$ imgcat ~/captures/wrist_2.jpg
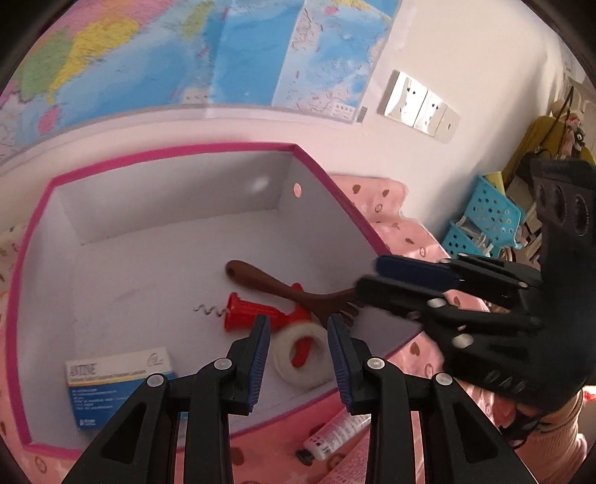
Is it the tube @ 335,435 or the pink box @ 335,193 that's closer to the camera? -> the tube
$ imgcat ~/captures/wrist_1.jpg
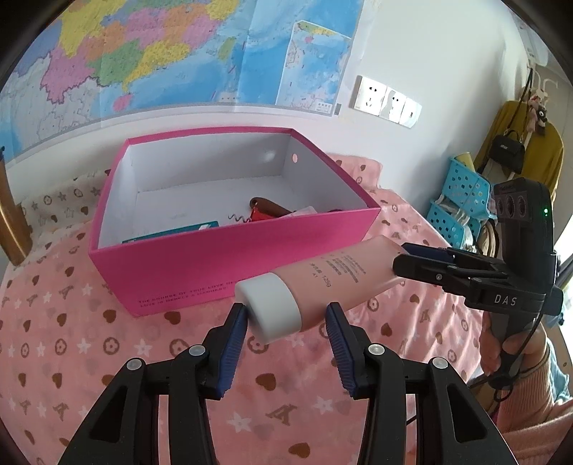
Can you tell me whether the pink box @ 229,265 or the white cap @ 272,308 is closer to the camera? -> the white cap
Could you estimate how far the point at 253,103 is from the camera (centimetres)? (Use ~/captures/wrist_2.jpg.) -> 21.4cm
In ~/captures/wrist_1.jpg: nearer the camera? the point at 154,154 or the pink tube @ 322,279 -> the pink tube @ 322,279
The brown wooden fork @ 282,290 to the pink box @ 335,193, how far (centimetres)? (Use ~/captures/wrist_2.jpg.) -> 10.8cm
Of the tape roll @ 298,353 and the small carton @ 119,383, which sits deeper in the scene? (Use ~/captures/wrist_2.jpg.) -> the tape roll
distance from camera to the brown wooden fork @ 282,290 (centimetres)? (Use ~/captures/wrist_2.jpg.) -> 22.1cm
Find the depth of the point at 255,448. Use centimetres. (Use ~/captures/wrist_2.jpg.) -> 14.1cm
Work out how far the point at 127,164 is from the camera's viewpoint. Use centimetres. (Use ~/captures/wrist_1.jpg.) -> 24.8cm
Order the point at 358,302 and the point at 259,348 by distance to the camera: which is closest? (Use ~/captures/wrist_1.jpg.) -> the point at 358,302
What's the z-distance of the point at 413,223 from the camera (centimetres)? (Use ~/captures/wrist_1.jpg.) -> 43.3cm
